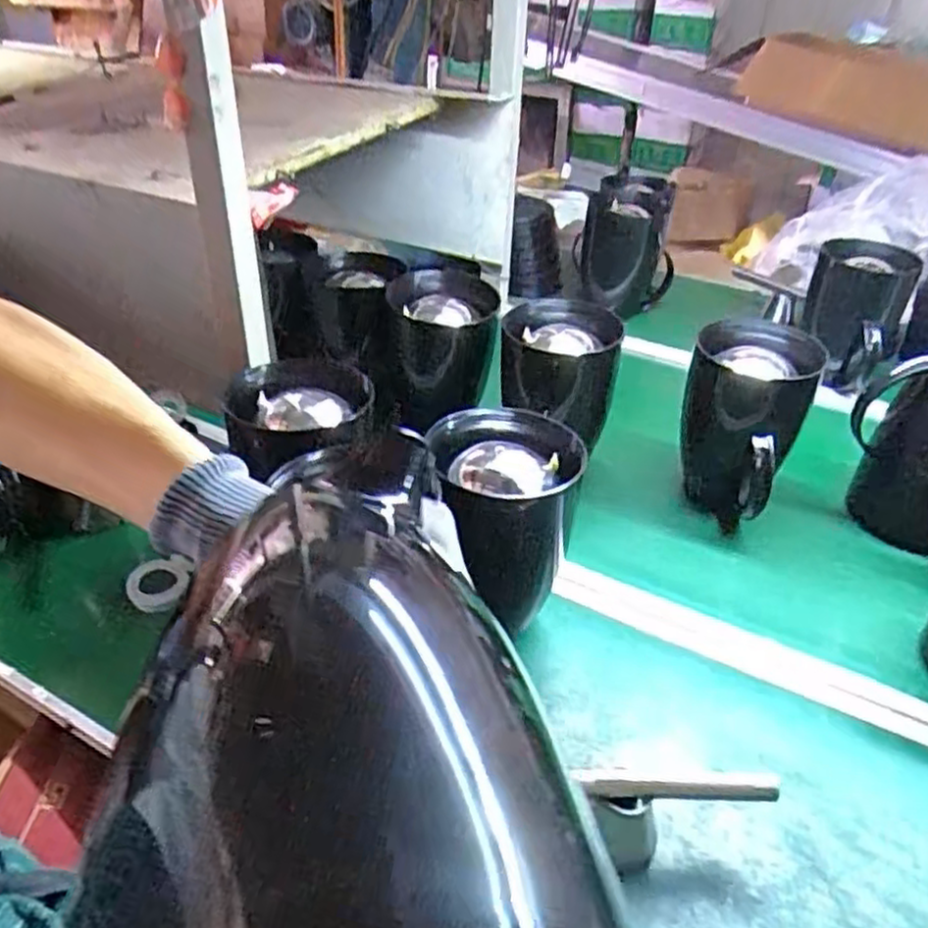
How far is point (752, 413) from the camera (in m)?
0.77
